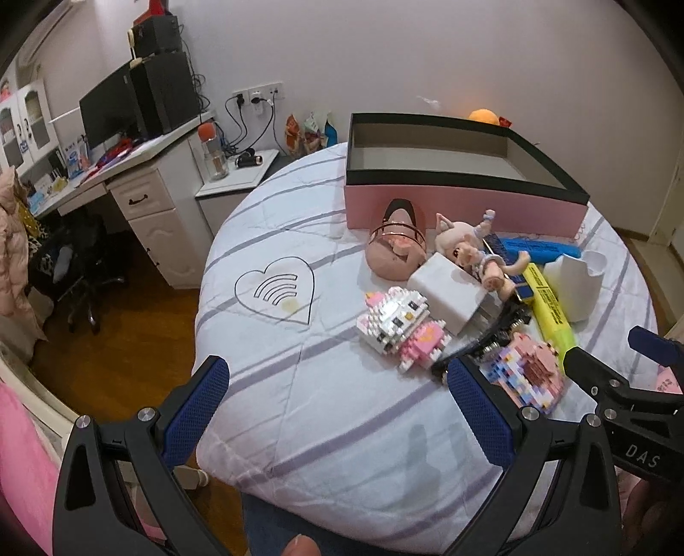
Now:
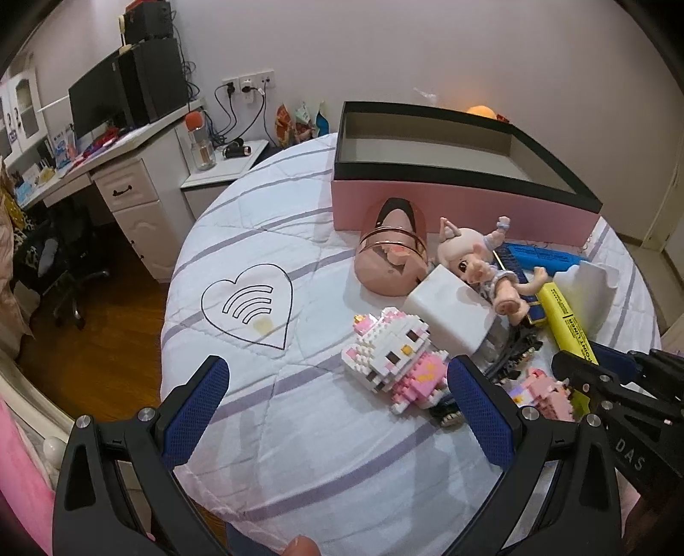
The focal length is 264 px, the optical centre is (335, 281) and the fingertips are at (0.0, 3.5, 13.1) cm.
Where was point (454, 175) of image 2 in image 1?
[452, 178]
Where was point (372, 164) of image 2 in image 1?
[379, 171]
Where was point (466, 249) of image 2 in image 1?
[458, 238]
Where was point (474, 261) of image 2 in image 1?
[464, 247]
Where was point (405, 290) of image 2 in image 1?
[409, 274]
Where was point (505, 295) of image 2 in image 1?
[490, 273]
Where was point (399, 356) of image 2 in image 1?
[403, 321]
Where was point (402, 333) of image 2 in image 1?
[404, 303]
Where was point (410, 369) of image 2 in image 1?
[412, 332]
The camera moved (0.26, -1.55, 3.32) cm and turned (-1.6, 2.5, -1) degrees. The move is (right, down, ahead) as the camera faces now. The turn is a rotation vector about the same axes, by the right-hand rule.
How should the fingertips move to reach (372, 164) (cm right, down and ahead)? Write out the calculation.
In image 1: (379, 171)
Lens distortion: small
With the camera's turn undone = (379, 171) rotated by (1.6, -2.5, 1) degrees = (370, 164)
Disparity in x = 370 - 372 = -2 px, too small to triangulate
Estimated depth: about 17.3 cm
Right of the camera: about 2.6 cm
Down from the camera: about -8.3 cm
Offset = (right, down, depth) - fingertips = (2.6, -8.3, 17.3) - (0.0, 3.5, 13.1) = (2.6, -11.8, 4.2) cm
Would the fingertips close on that exact spot? no
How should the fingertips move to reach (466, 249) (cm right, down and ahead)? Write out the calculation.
In image 1: (458, 238)
Lens distortion: small
With the camera's turn undone = (458, 238) rotated by (1.6, -2.5, 1) degrees = (446, 233)
Disparity in x = 446 - 466 = -20 px
Pixels from centre = 446 - 335 = 111 px
Depth = (focal length * move right - pixels from centre * move ahead) / disparity = (264 * 0.26 - 111 * 3.32) / (-20) = (68.64 - 368.52) / (-20) = -299.88 / (-20) = 15.0 cm
Right of the camera: about 8.2 cm
Down from the camera: about -2.0 cm
Offset = (right, down, depth) - fingertips = (8.2, -2.0, 15.0) - (0.0, 3.5, 13.1) = (8.2, -5.5, 1.9) cm
Would the fingertips close on that exact spot? no
